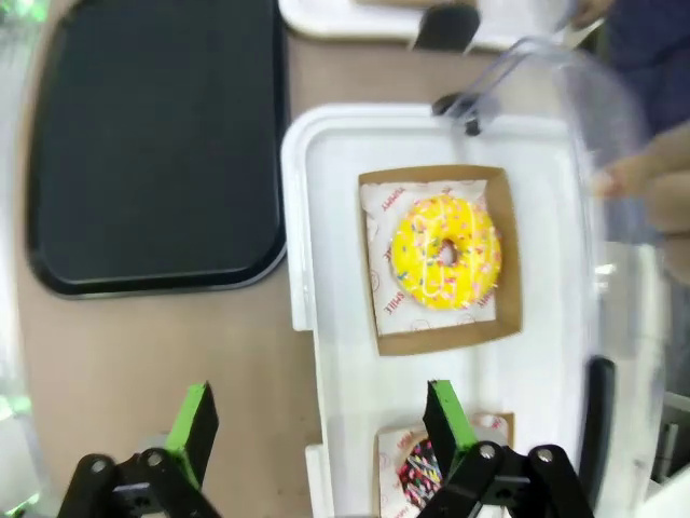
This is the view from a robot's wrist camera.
- Out of pixel (480, 89) and pixel (339, 458), which is closer in?
(1) pixel (339, 458)
(2) pixel (480, 89)
- 2
- Is pixel (252, 14) more than 0.1 meters from where the picture was taken?
(1) Yes
(2) No
- 1
- which is nearer, pixel (425, 217) or pixel (557, 329)
(1) pixel (557, 329)
(2) pixel (425, 217)
- 2
- What's the camera's distance to pixel (422, 440)?
(1) 0.301 meters
(2) 0.161 meters
(3) 0.564 meters
(4) 1.056 meters
- 1
- camera to pixel (380, 473) distance pls
(1) 0.555 meters
(2) 0.309 meters
(3) 0.996 meters
(4) 1.789 meters
- 2
